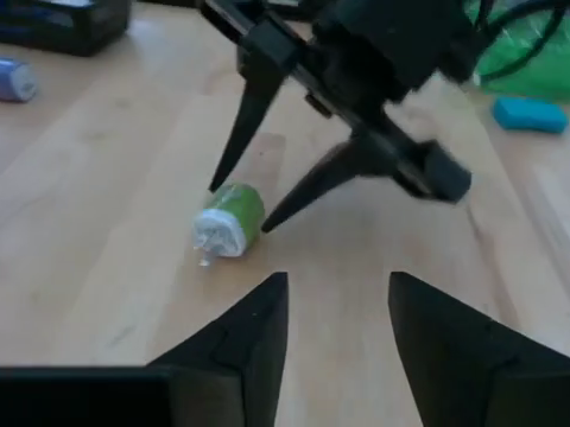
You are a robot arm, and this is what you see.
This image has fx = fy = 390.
Please determine how far apart the surface at (x=185, y=265) and the surface at (x=371, y=29) are. No need to be exact.
~6 inches
From where this photo was taken, how far away is the surface at (x=373, y=25)? No need to be exact.
~6 inches
I want to know how far the surface at (x=325, y=167) is from the camera. No need to be exact.
~8 inches
Give me the depth of the surface at (x=466, y=320). No need to be exact.
~3 inches
closest to cam between the surface at (x=371, y=29) and the surface at (x=438, y=145)?
the surface at (x=371, y=29)
